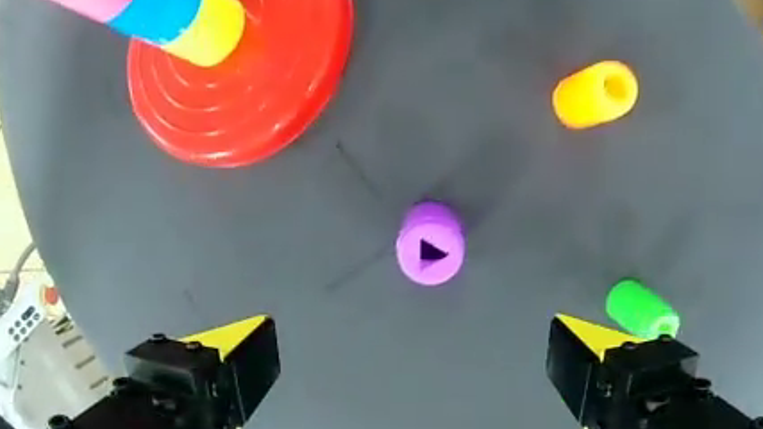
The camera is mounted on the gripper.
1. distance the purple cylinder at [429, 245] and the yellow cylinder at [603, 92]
Approx. 111 mm.
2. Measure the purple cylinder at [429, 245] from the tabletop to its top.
Approx. 52 mm.
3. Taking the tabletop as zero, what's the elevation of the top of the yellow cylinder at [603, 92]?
Approx. 52 mm.
